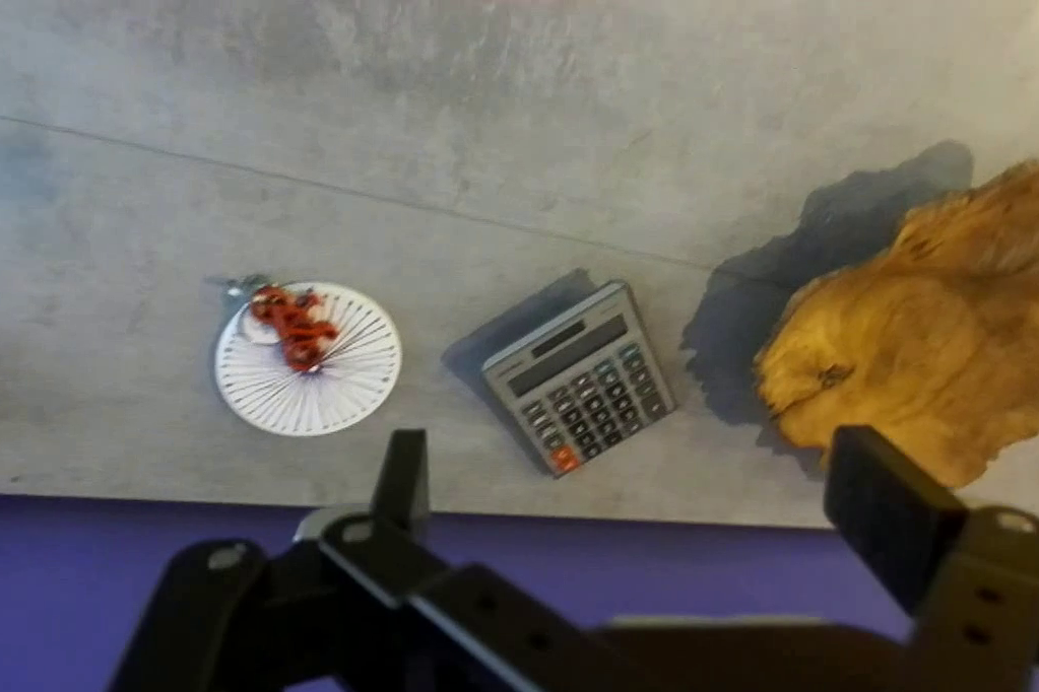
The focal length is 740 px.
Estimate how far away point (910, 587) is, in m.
0.129
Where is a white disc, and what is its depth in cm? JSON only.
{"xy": [339, 392], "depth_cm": 44.8}
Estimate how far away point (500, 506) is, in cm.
55.9
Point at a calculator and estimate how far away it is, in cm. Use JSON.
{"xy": [584, 382], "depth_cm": 48.5}
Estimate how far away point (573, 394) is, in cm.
48.9
